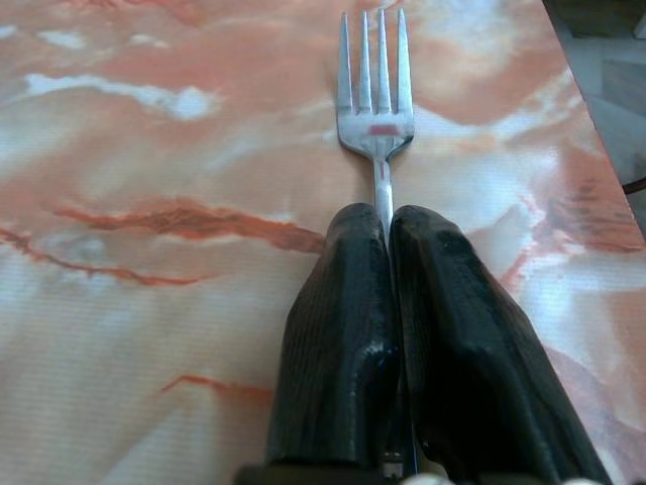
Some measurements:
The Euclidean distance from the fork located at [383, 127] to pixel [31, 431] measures 117 mm.
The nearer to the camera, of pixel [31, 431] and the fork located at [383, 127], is pixel [31, 431].
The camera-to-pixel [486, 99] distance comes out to 136 mm.
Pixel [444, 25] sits 158 mm from the camera.
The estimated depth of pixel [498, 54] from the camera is 148 mm.
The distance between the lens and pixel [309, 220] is 113 mm.
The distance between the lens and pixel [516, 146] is 125 mm.
